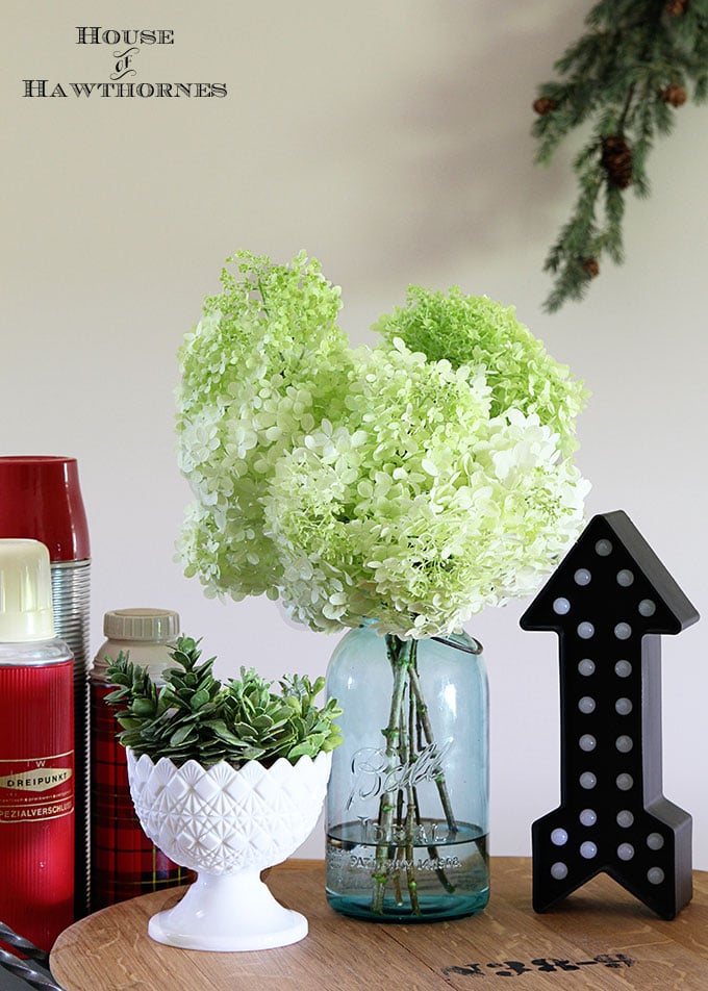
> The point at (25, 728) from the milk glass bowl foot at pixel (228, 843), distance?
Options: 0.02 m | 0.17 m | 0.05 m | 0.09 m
0.17 m
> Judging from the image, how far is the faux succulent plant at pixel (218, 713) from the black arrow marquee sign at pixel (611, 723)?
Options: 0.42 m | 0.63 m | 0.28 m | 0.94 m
0.28 m
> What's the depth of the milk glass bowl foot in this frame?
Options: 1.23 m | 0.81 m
1.23 m
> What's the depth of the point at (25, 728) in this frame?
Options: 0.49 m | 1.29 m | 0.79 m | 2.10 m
1.29 m
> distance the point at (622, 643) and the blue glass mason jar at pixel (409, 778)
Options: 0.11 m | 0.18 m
0.18 m
